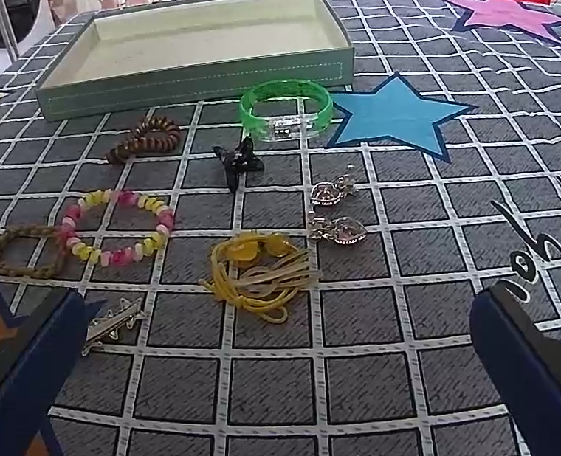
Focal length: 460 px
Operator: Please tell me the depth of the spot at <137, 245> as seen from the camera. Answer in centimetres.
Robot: 25.2 centimetres or so.
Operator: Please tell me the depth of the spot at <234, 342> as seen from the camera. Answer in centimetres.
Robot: 21.6 centimetres or so.
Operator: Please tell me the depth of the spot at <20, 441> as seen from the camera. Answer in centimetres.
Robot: 6.9 centimetres or so.
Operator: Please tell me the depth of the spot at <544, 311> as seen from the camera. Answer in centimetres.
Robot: 20.9 centimetres or so.
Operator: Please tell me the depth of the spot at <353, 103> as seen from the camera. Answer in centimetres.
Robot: 36.2 centimetres or so.
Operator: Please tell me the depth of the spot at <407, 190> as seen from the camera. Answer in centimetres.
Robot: 28.2 centimetres or so.
